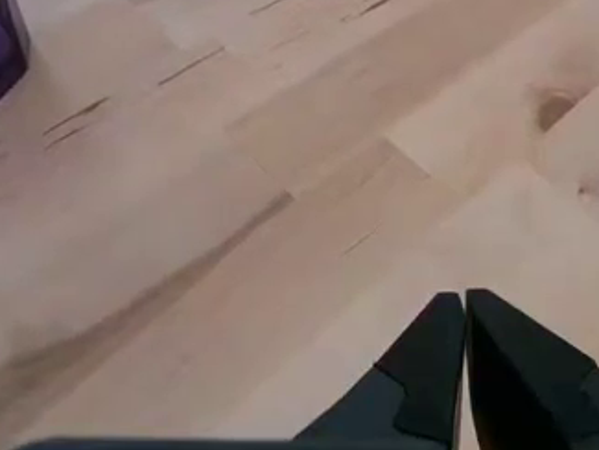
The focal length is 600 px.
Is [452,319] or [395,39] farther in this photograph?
[395,39]

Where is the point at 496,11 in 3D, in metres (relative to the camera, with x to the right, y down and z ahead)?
(0.097, -0.106, 0.282)

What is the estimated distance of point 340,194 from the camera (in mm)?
228

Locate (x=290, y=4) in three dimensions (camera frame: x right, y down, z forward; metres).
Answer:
(-0.003, -0.102, 0.281)

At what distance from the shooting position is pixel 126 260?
214mm

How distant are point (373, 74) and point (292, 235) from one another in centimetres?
8.7

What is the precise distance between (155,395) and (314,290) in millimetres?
59

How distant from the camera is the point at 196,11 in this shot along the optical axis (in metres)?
0.276

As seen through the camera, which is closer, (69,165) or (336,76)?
(69,165)

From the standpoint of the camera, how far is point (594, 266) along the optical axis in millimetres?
211

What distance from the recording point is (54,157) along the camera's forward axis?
0.773ft

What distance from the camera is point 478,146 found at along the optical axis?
24.0 centimetres

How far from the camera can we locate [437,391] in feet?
0.215

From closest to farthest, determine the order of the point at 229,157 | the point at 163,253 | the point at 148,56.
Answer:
the point at 163,253, the point at 229,157, the point at 148,56

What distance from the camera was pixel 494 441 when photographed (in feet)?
0.259

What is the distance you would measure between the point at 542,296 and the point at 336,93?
11.9cm

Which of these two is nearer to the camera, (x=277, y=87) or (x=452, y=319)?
(x=452, y=319)

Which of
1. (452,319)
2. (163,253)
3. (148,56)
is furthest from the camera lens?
(148,56)

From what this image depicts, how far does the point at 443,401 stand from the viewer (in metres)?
0.063

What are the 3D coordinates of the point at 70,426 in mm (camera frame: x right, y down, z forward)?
(-65, 58, 187)

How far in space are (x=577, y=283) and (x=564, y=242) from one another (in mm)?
17

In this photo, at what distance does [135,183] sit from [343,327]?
0.305ft

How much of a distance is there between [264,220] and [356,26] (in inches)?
4.35
